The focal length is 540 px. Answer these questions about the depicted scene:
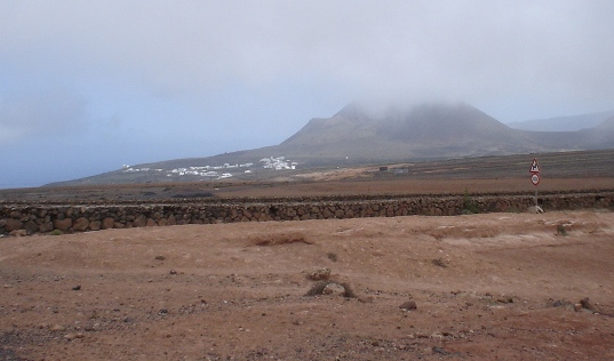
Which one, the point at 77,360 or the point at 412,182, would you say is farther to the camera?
the point at 412,182

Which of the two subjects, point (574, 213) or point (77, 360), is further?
point (574, 213)

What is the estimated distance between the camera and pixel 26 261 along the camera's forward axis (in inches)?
448

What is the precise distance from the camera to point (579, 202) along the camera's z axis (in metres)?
23.4

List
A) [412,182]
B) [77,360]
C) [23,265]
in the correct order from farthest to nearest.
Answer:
[412,182] → [23,265] → [77,360]

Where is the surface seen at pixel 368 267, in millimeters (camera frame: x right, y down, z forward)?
(1351, 1908, 11687)

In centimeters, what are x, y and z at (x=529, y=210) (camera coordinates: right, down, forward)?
(859, 117, 2026)

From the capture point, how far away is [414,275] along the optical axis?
11366 mm

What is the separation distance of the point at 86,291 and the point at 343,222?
8973mm

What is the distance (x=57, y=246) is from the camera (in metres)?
12.1

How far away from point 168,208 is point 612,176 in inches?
1442

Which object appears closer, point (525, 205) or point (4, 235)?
point (4, 235)

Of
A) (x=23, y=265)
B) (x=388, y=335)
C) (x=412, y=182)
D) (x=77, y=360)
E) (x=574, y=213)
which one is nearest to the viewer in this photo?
(x=77, y=360)

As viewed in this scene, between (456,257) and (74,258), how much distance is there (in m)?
8.32

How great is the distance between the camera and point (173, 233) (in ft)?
47.1

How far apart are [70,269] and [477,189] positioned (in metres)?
27.8

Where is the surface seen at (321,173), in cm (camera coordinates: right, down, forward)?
(198, -94, 6993)

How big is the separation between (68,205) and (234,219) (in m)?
6.40

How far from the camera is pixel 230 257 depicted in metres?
11.9

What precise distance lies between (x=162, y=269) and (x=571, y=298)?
25.9 ft

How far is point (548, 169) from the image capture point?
170 ft

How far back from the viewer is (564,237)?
48.8 feet

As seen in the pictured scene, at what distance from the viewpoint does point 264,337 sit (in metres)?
6.42
